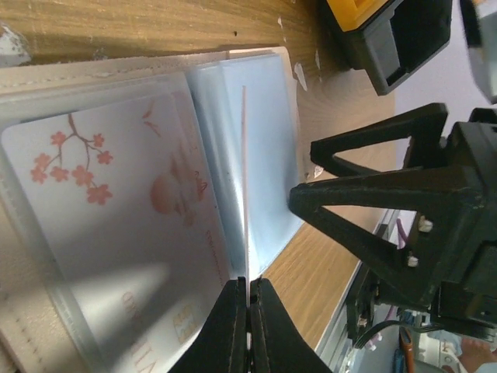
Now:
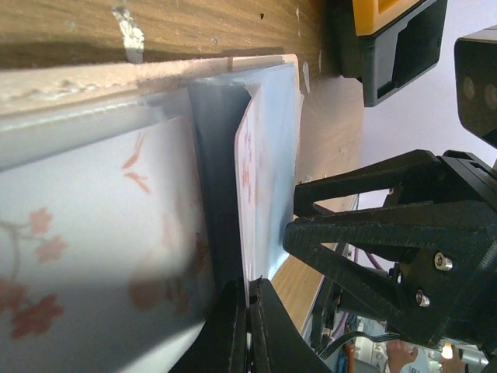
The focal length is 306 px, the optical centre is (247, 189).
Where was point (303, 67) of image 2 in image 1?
[295, 66]
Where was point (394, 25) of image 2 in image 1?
[380, 15]
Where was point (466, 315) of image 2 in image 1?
[454, 281]
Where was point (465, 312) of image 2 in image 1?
[453, 279]
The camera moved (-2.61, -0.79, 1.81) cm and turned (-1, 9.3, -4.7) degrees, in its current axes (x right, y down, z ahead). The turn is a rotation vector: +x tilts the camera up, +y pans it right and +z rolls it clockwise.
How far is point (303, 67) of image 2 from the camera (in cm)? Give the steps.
Same point in image 1: (295, 66)
Lens distortion: small
Without the rotation = (295, 66) rotated by (1, -9.3, 4.7) degrees = (255, 64)
Parallax in x = 255 - 303 = -48 px
Pixels from centre = 255 - 247 = 8 px
Depth = (focal length * move right - pixels from centre * move ahead) / parallax = (306 * (-2.61) - 8 * 1.81) / (-48) = (-798.66 - 14.48) / (-48) = -813.14 / (-48) = 16.9 cm
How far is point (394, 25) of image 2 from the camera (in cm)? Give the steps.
Same point in image 1: (380, 15)
Lens distortion: small
Without the rotation = (380, 15) rotated by (1, -9.3, 4.7) degrees = (338, 27)
Parallax in x = 338 - 394 = -56 px
Pixels from centre = 338 - 247 = 91 px
Depth = (focal length * move right - pixels from centre * move ahead) / parallax = (306 * (-2.61) - 91 * 1.81) / (-56) = (-798.66 - 164.71) / (-56) = -963.37 / (-56) = 17.2 cm
